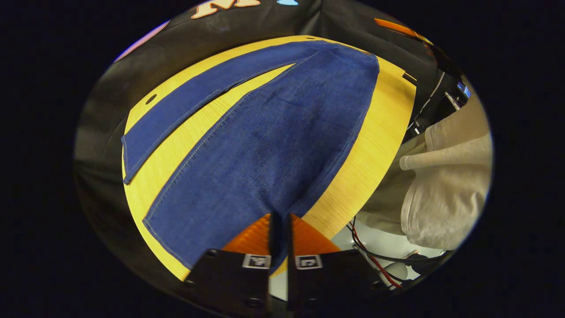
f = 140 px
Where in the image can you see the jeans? (269, 132)
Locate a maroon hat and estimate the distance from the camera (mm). not in frame
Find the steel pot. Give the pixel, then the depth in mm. not in view
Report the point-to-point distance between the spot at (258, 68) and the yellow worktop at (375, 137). ~302 millimetres
